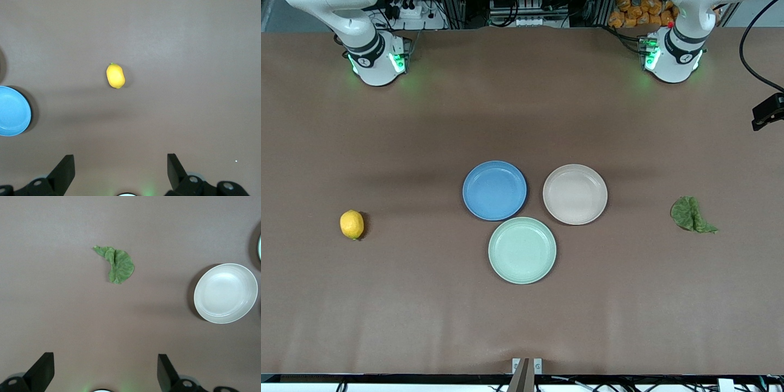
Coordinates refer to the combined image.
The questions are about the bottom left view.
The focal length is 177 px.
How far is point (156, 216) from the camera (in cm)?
53.2
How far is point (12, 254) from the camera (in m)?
0.578
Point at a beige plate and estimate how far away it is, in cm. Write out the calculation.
Pixel: (225, 292)
Opposite edges: (202, 317), (249, 270)
Size in pixels = √((249 - 202)² + (317 - 270)²) = 66 px
True size ≈ 19.9 cm
Distance = focal length · true size / size in pixels = 177 · 19.9 / 66 = 53.4 cm
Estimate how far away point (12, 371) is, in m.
0.689
